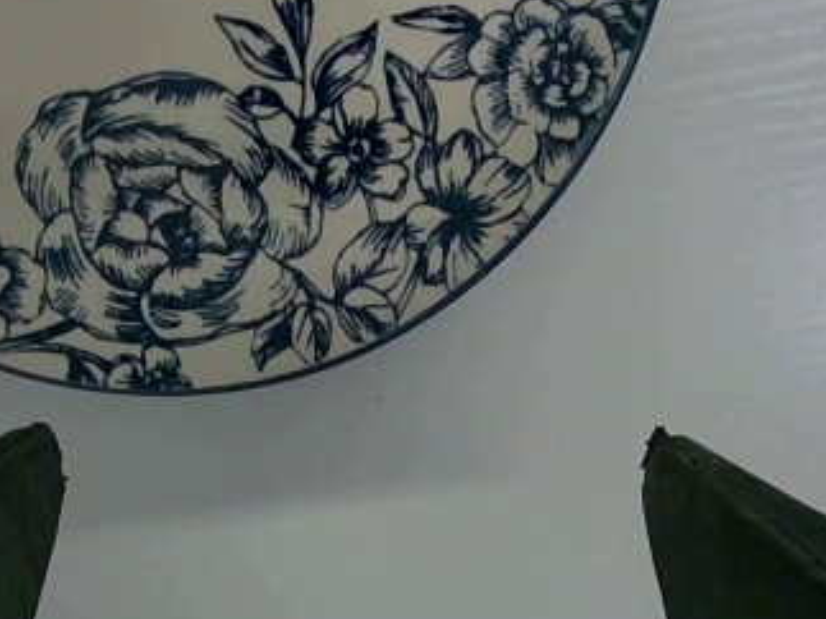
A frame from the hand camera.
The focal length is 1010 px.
end effector to the plate located at column 159, row 24 axial - 106 millimetres
the plate located at column 159, row 24 side relative to gripper (left/right) - left
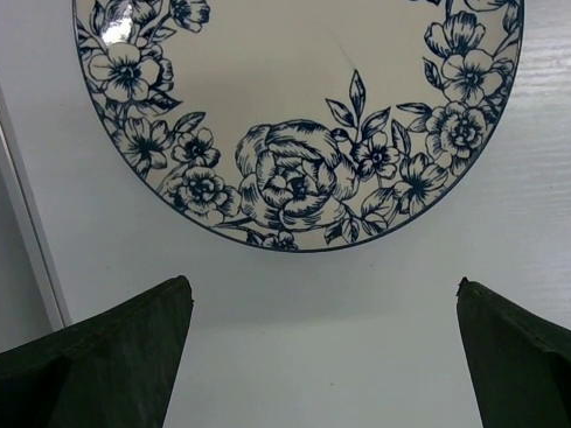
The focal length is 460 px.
end effector to the white-and-blue floral plate located at column 299, row 83 axial - 135 millimetres
the white-and-blue floral plate located at column 299, row 83 side relative to gripper (left/right) - left
